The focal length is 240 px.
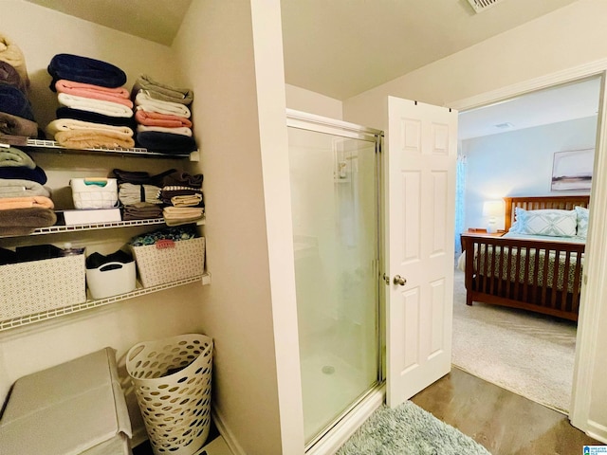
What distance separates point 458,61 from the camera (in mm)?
1740

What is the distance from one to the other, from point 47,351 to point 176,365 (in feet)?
2.08

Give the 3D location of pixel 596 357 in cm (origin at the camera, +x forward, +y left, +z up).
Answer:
(136, -163, -73)

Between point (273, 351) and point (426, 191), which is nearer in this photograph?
point (273, 351)

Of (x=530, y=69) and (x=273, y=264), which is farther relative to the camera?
(x=530, y=69)

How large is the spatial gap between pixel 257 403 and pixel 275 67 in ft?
4.62

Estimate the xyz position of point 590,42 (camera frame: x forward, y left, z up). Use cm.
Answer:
(128, -151, 97)

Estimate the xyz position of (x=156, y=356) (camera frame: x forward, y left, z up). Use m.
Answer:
(1.48, 0.89, -0.78)

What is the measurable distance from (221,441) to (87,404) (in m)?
0.80

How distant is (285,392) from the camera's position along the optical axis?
0.99 metres

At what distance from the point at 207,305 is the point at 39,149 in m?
1.12

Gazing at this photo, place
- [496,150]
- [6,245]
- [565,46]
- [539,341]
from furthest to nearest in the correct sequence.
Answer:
[496,150] > [539,341] > [565,46] > [6,245]

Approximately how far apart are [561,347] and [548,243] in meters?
1.00

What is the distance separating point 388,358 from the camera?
5.14 feet

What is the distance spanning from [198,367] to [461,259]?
3.75 m

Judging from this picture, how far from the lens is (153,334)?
4.99ft

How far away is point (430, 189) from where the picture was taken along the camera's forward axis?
1.64 metres

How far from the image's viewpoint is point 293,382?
3.36ft

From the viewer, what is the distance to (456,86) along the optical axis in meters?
1.77

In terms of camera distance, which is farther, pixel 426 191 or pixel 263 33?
pixel 426 191

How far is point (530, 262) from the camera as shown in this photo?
8.76ft

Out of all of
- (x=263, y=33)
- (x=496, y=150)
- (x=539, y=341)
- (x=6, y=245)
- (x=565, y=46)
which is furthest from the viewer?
(x=496, y=150)

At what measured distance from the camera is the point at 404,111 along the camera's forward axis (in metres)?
1.48
